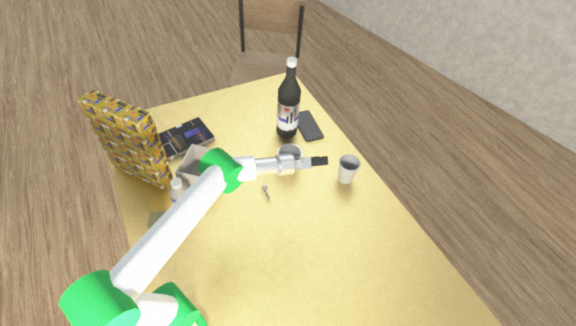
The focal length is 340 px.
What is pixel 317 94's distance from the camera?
111.74 inches

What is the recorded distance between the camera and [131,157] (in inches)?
38.92

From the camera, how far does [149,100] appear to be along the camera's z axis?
8.764 feet

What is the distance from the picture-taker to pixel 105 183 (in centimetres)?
215.8

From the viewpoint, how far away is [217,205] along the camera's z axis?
40.45 inches

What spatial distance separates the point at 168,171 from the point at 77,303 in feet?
2.065

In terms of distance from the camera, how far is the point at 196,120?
1226 millimetres

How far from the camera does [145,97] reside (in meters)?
2.688

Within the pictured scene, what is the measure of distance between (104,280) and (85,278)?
2.4 cm

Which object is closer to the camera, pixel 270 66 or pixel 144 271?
pixel 144 271

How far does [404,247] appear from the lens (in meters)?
0.975

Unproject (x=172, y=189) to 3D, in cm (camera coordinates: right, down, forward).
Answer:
(-31.6, 7.4, 93.3)

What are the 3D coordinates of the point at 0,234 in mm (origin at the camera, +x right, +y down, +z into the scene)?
(-1609, 401, 1901)

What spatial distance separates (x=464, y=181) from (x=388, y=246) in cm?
164.7

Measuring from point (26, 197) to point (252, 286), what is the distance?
1.909m

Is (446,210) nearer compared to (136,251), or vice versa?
(136,251)

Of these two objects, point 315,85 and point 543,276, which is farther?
point 315,85
